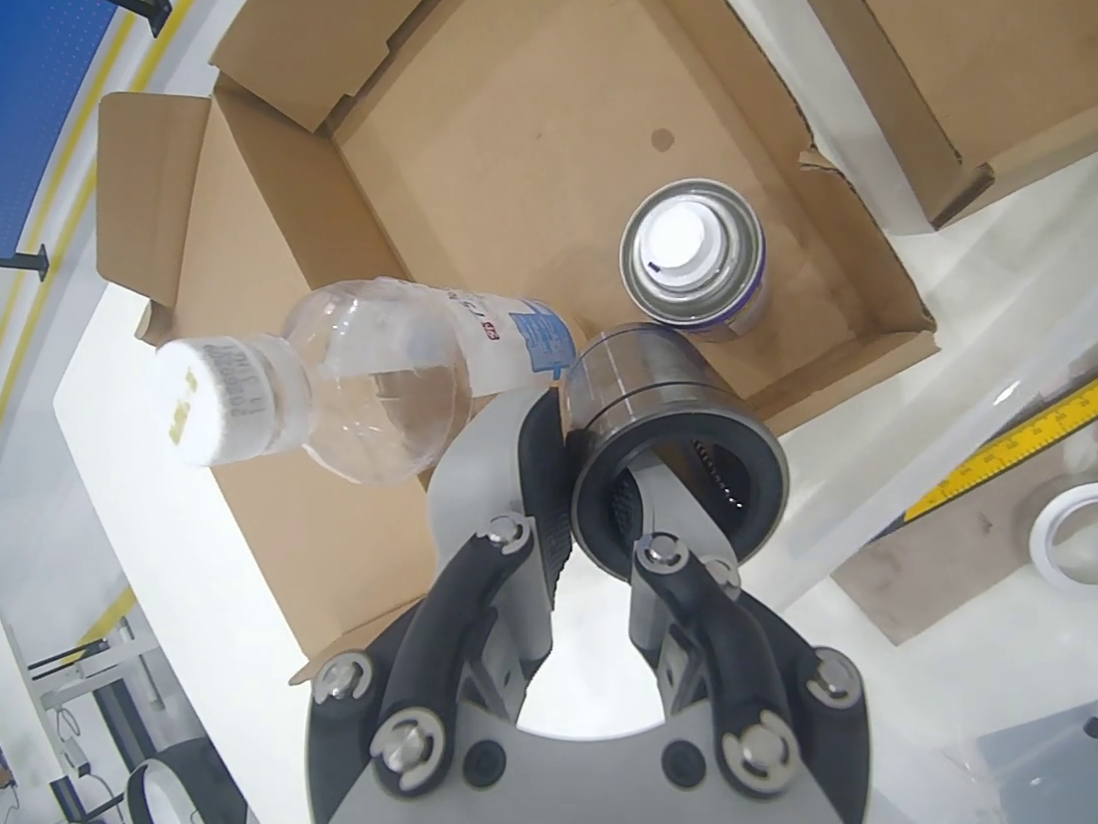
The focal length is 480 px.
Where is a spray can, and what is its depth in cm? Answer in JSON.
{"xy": [696, 267], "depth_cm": 12.8}
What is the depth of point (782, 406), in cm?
17.1
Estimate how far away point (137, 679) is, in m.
2.116
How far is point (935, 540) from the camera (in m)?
0.210
